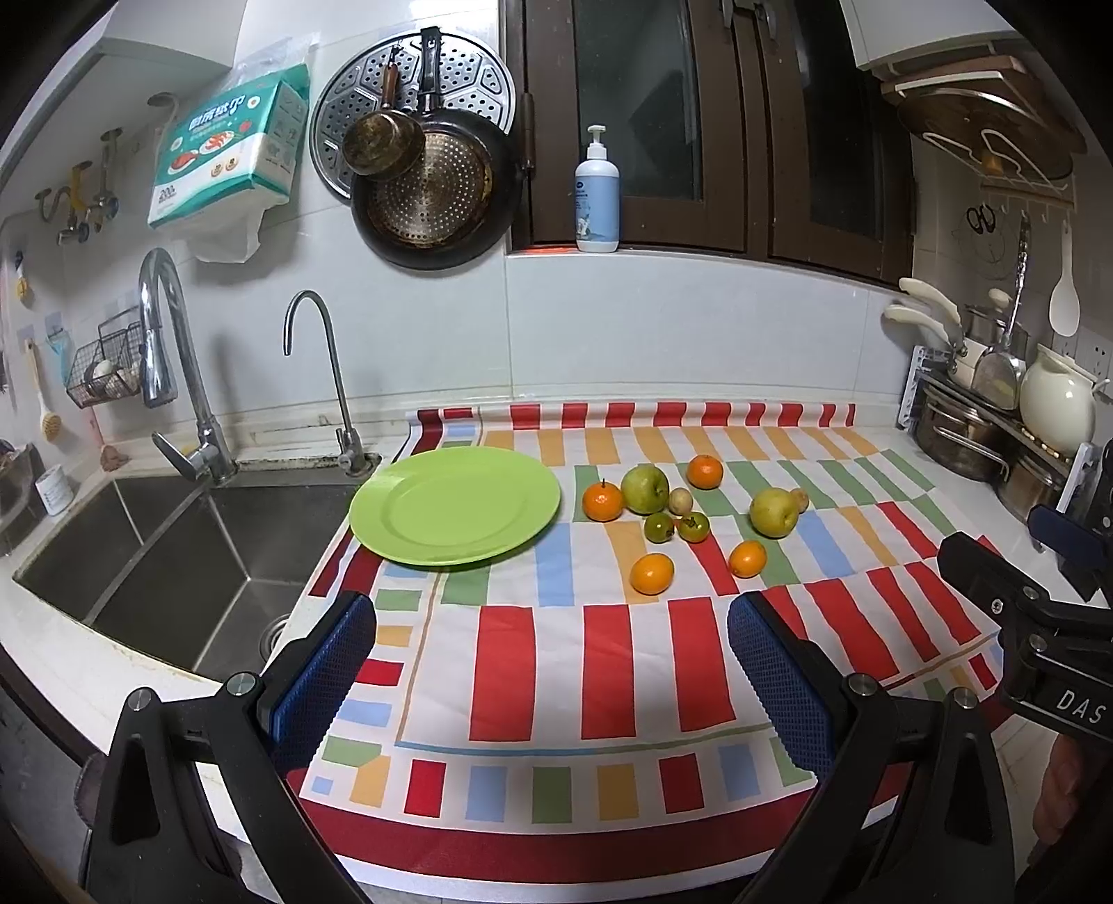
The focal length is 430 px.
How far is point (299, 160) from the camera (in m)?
0.41
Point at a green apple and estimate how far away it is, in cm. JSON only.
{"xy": [643, 485], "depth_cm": 40.7}
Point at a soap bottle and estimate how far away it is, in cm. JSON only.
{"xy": [597, 177], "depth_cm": 45.9}
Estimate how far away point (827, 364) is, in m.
0.58
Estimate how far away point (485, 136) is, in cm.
39.3
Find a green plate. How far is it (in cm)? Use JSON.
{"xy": [461, 503], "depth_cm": 44.3}
